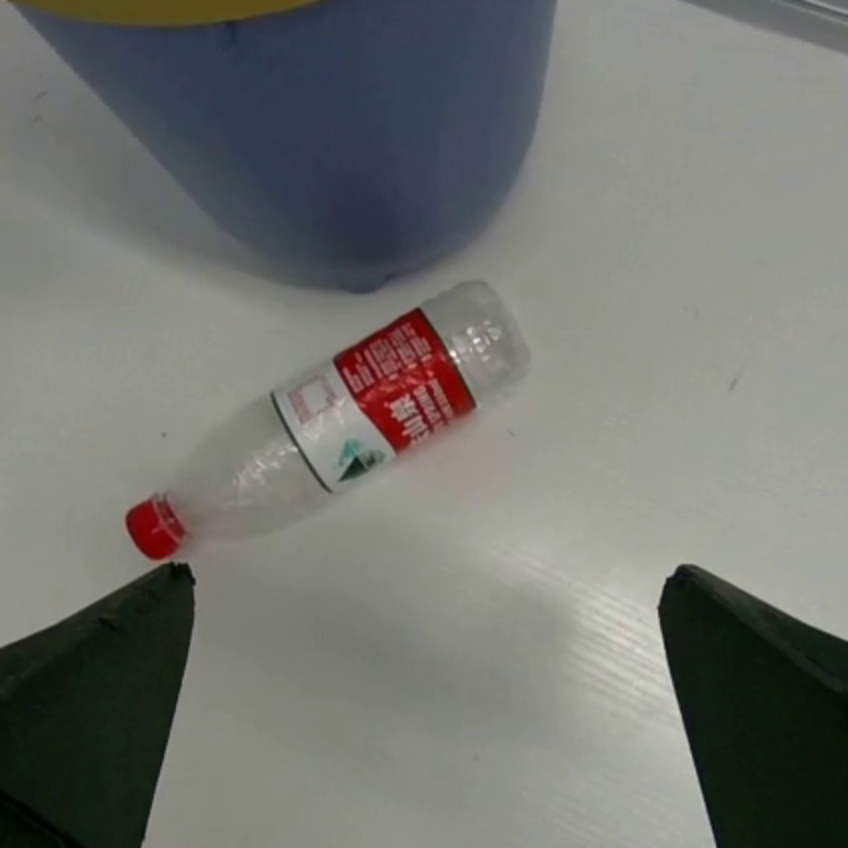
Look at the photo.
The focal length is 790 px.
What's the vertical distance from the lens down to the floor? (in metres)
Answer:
The camera is at 0.435 metres.
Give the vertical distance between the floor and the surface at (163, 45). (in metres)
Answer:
It's 0.231 metres up.
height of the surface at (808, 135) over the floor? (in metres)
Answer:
It's 0.000 metres up.
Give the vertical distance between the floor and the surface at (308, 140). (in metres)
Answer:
Its height is 0.171 metres.
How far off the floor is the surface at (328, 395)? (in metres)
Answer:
Its height is 0.060 metres.
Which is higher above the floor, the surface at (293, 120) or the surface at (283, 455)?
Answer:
The surface at (293, 120) is higher.
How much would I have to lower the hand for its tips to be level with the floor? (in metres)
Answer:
The drop is 0.285 metres.
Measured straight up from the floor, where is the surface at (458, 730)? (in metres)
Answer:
It's 0.000 metres up.
